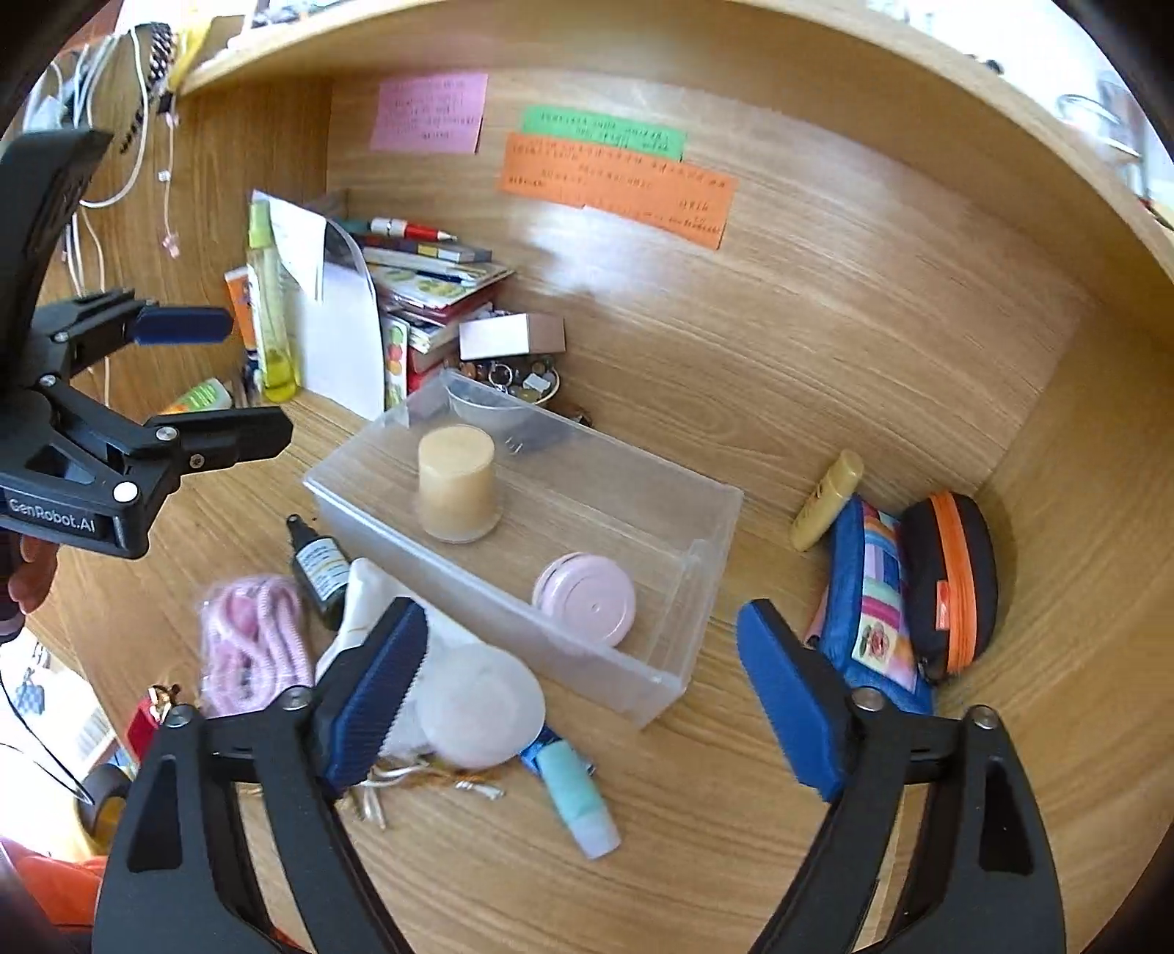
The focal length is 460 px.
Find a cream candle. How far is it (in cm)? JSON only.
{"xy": [458, 508], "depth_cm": 30.1}
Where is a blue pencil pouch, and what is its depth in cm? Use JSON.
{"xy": [858, 627], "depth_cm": 25.9}
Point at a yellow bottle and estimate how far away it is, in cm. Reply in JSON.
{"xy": [841, 478], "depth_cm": 32.7}
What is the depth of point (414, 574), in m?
0.26
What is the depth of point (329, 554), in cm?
25.4
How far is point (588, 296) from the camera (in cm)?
38.7
